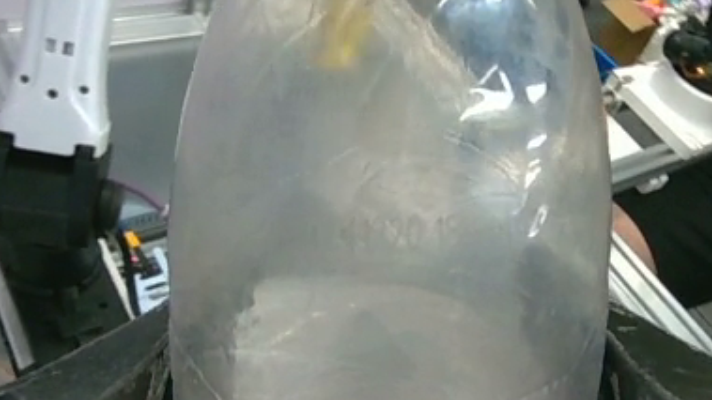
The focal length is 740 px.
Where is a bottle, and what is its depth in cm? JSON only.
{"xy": [389, 275], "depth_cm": 7.5}
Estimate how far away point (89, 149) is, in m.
0.462
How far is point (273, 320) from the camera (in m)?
0.078
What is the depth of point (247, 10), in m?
0.081
